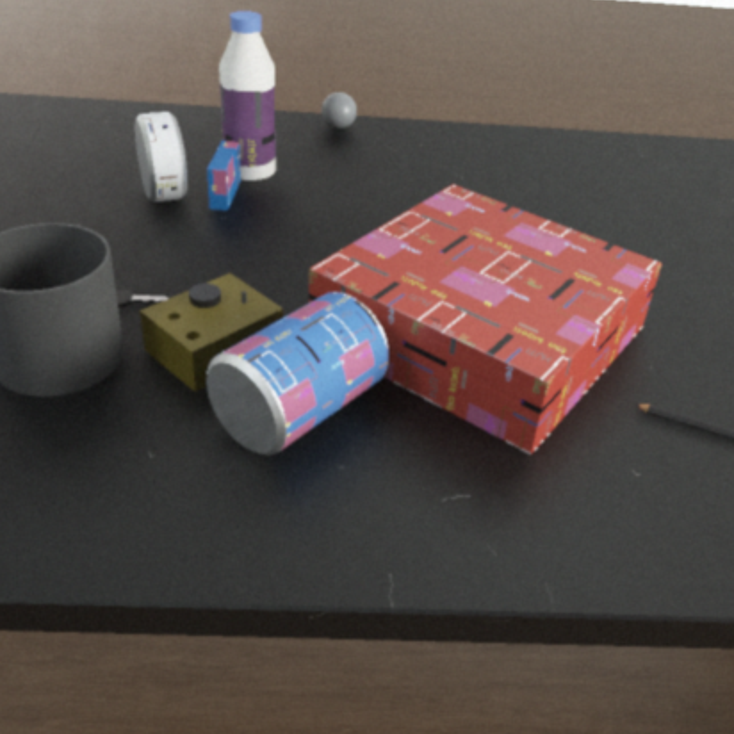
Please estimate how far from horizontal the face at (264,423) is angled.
90 deg
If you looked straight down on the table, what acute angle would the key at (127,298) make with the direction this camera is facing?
79 deg
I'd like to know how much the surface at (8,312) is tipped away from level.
90 deg
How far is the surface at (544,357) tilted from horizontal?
0 deg
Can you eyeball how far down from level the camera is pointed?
39 deg
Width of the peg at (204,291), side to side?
2.4 cm
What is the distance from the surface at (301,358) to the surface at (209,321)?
11.3 cm
